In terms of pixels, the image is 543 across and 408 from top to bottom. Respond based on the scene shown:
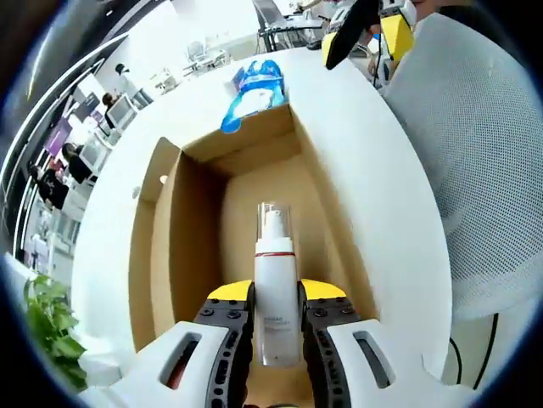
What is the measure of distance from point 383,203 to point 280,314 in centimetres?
18.7

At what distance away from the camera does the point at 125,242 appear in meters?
0.290

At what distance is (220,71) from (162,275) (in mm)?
813

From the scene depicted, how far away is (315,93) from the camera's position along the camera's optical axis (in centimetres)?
34.4

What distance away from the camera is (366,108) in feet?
0.951

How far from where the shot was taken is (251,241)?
0.223 metres

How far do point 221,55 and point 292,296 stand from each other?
375.3cm

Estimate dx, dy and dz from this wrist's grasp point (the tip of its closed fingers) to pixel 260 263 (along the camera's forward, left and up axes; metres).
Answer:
(-0.008, 0.010, 0.010)

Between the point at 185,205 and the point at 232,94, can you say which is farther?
the point at 232,94

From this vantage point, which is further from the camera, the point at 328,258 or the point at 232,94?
the point at 232,94

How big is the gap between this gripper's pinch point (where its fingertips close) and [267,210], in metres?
0.048

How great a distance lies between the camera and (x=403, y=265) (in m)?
0.164

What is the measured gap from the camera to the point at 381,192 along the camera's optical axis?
211mm

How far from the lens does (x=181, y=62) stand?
2856mm

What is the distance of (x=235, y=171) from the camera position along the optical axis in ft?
0.877

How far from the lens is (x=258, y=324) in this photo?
9.4cm

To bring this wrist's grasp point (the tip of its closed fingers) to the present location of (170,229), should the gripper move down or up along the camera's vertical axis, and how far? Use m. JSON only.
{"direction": "up", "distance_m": 0.023}

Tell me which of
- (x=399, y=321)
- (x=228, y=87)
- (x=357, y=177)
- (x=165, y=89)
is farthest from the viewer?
(x=165, y=89)

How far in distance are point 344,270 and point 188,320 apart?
17.1 cm

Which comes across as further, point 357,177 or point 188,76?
point 188,76

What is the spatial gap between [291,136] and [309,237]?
0.441ft

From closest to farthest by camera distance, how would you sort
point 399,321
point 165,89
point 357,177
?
point 399,321, point 357,177, point 165,89

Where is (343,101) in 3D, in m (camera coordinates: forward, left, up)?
(0.312, -0.135, 0.209)

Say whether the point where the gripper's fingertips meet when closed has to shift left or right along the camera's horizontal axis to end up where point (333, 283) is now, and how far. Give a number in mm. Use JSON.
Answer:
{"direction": "right", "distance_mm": 63}

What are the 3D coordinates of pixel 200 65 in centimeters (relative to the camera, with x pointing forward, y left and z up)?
(266.3, 161.4, 286.7)

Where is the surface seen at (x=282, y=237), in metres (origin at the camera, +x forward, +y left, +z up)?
(0.126, -0.003, -0.025)

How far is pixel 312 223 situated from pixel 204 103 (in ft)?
1.627
